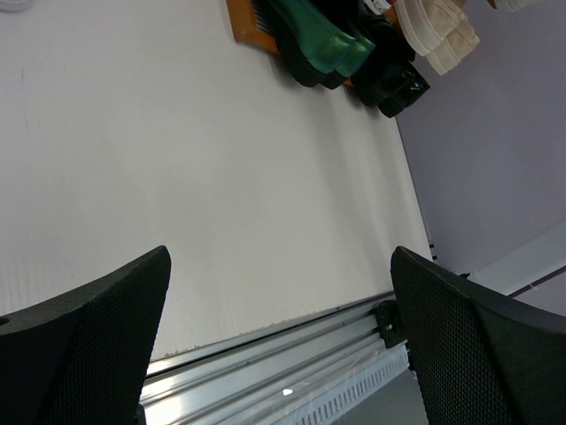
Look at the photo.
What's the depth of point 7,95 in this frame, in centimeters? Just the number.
31.6
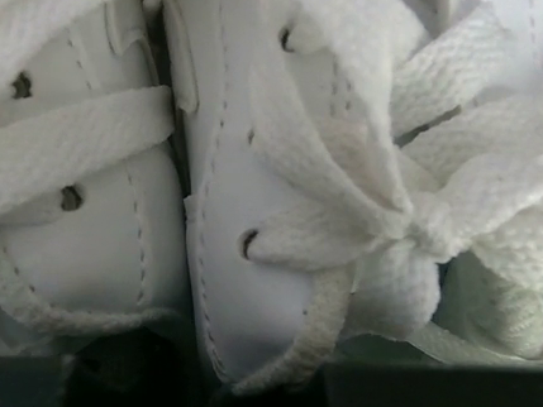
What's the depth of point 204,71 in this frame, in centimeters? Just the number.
8.1
